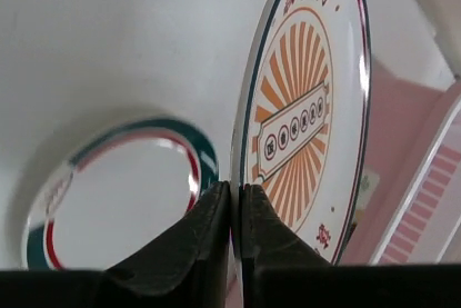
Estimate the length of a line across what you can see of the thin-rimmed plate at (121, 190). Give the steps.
Real size ≈ 16.7 cm
Edges: (23, 261), (200, 132)
Size in pixels = √((200 - 23)² + (261 - 132)²) = 219 px
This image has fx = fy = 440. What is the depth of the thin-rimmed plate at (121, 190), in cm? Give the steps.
Distance = focal length · real size / size in pixels = 440 · 16.7 / 219 = 33.6 cm
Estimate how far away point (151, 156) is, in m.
0.36
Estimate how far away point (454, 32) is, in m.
0.67
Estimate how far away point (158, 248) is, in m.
0.09
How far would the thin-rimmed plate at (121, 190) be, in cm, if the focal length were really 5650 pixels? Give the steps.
Distance = focal length · real size / size in pixels = 5650 · 16.7 / 219 = 430.8 cm
